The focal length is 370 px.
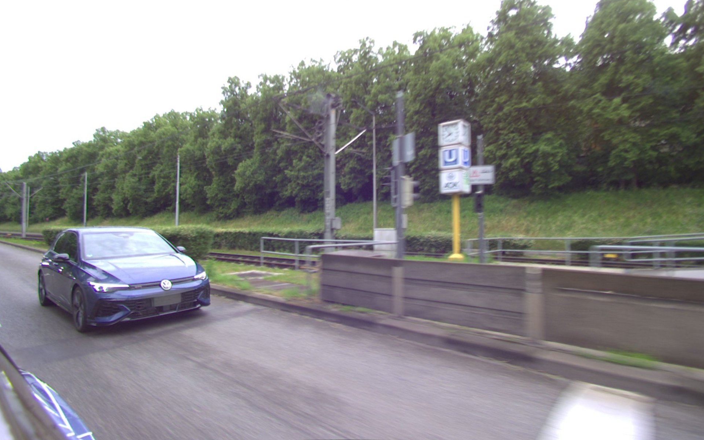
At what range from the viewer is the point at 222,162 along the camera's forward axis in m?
48.6

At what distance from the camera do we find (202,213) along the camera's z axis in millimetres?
50828

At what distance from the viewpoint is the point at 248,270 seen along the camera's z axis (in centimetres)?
991

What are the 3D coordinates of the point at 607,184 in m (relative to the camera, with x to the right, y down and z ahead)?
(22.09, -3.00, 32.03)

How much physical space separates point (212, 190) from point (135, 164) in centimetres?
2381

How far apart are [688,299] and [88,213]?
8612cm

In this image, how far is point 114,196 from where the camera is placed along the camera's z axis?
199ft

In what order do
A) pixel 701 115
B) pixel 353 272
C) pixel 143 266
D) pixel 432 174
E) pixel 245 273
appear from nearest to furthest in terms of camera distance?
pixel 143 266 → pixel 245 273 → pixel 353 272 → pixel 701 115 → pixel 432 174

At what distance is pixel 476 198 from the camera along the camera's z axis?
3085 cm

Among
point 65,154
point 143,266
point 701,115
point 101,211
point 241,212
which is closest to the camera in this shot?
point 143,266

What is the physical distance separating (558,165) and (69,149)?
87.1 metres

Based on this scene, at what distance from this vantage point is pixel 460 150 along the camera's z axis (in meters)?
12.3

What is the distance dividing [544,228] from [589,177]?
1752 cm

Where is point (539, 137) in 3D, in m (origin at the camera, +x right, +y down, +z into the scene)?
(13.83, -5.93, 27.31)

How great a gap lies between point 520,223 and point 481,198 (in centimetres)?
524

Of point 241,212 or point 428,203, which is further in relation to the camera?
point 241,212

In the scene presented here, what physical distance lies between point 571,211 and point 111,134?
3201 inches

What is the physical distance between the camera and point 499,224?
26.6 meters

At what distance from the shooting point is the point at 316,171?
38.0 m

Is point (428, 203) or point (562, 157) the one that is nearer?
point (562, 157)

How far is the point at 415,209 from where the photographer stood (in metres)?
31.8

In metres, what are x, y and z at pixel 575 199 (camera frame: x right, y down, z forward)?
(15.92, -1.41, 26.37)

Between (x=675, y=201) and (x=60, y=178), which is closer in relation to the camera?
(x=675, y=201)
